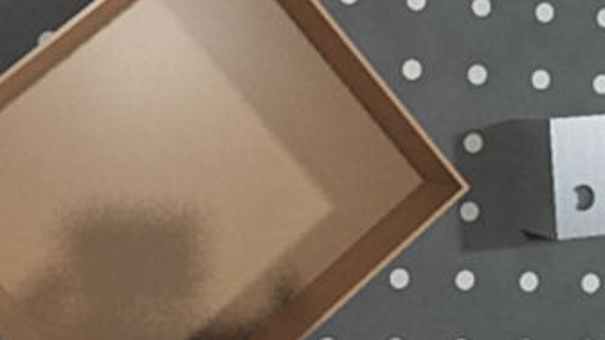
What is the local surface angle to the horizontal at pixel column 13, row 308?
89 degrees

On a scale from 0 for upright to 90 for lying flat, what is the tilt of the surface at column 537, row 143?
0 degrees

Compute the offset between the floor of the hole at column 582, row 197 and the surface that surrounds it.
8 millimeters

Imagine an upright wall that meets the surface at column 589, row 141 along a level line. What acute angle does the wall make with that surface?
90 degrees

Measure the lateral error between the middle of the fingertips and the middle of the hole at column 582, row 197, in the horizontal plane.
242 millimeters

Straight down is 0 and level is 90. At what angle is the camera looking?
11 degrees

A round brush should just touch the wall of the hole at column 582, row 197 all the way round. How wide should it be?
16 millimeters

